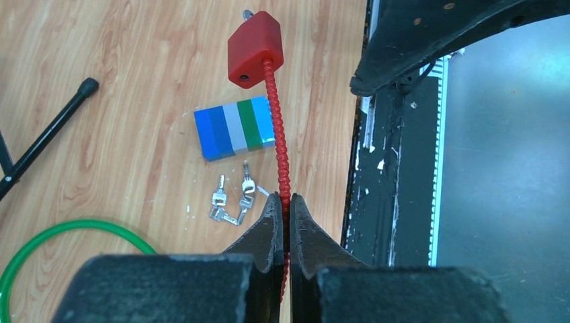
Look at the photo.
### Find the distance between the spot at column 319, row 98 and the spot at column 39, row 136. Answer in cm.
37.1 centimetres

### Determine the distance from the spot at column 382, row 130 to the spot at column 497, row 193. Answer in cm.
19.3 centimetres

### checking depth order, the spot at column 35, row 247 or the spot at column 497, row 193 nearer the camera?
the spot at column 35, row 247

### Estimate how far from the lens the spot at column 103, row 241 is. Answer in cm.
37.7 centimetres

